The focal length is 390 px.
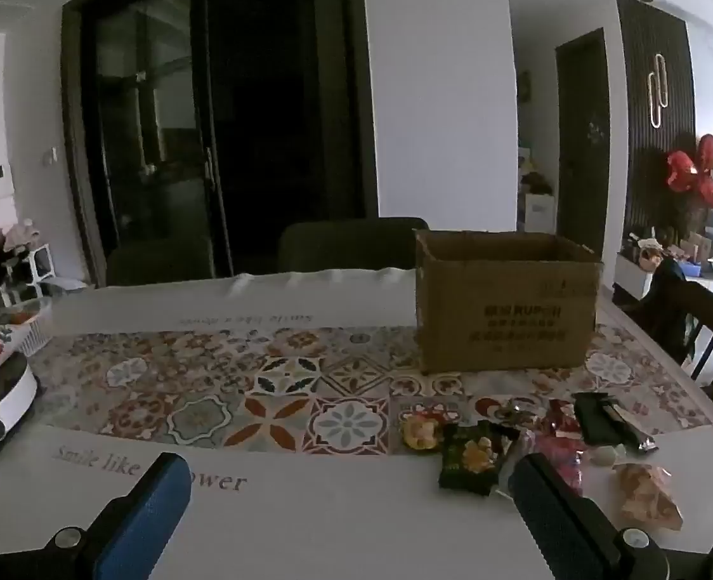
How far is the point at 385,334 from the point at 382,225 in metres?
0.407

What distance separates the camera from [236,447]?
14.69 inches

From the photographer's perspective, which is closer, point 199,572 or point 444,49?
point 199,572

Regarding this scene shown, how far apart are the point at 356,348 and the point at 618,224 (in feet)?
8.612

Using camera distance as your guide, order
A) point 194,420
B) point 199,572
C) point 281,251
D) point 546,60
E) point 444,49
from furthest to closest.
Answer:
1. point 546,60
2. point 444,49
3. point 281,251
4. point 194,420
5. point 199,572

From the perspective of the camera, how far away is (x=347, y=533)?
27.0 cm

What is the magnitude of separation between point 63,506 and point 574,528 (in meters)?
0.446

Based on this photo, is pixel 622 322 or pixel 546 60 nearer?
pixel 622 322

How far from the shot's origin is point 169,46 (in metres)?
1.473

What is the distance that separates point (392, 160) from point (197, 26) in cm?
115.1

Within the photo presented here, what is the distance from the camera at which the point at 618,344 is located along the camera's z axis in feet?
1.714

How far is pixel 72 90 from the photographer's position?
1.445 m

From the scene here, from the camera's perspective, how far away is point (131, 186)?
5.720 ft

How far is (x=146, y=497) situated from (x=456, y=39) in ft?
5.660

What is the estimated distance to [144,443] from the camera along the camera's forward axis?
1.238 feet

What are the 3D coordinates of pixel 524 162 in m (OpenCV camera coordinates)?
(1.800, -1.431, 3.800)

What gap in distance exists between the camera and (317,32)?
58.95 inches

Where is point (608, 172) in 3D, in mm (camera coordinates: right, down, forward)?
(1881, -952, 2414)

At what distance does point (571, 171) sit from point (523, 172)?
2.305 ft

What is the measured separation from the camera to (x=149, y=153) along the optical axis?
5.516 feet

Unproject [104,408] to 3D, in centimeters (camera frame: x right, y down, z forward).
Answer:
(-34.9, 15.3, 44.0)

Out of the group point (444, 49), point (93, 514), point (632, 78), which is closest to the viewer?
point (93, 514)

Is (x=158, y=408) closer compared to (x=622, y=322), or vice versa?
(x=158, y=408)
